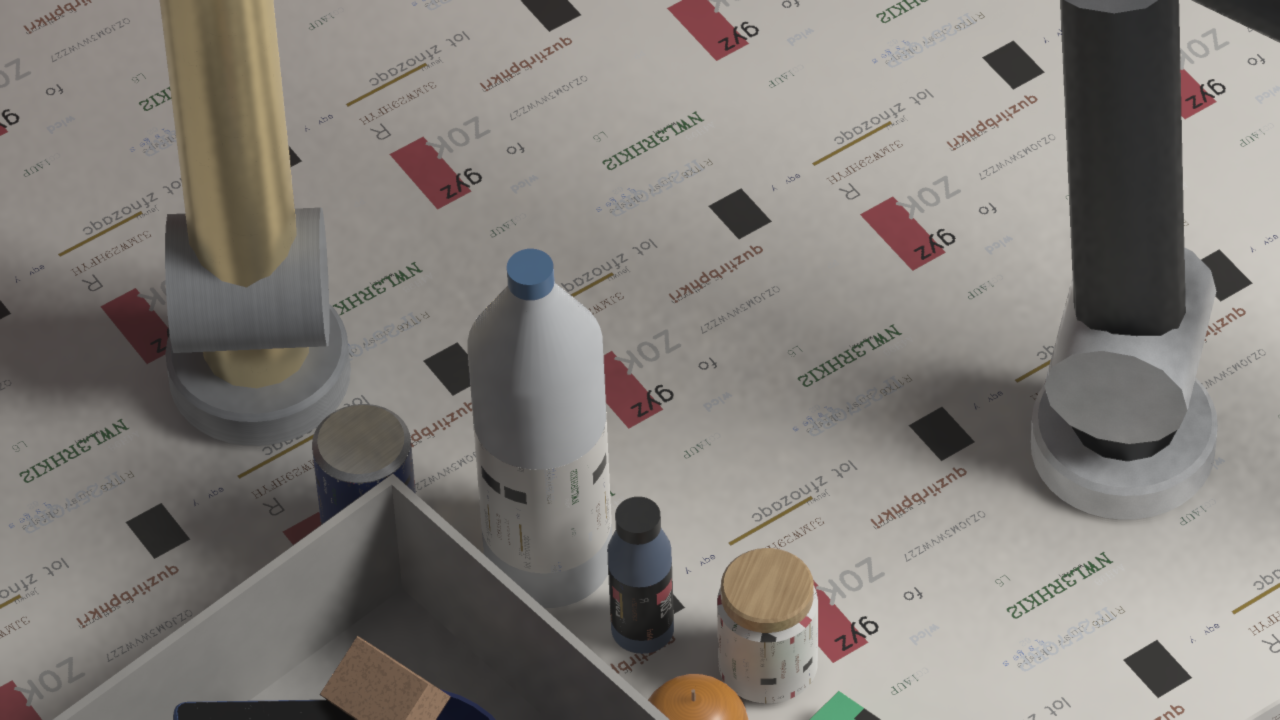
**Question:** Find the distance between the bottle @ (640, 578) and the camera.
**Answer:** 3.63 m

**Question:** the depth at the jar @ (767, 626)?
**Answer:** 3.60 m

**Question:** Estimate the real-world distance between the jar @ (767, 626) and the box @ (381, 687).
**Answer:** 0.26 m

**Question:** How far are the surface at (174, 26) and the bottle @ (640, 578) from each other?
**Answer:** 0.47 m

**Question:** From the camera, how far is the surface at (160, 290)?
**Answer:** 3.90 m

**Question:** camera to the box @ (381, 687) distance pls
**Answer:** 3.54 m

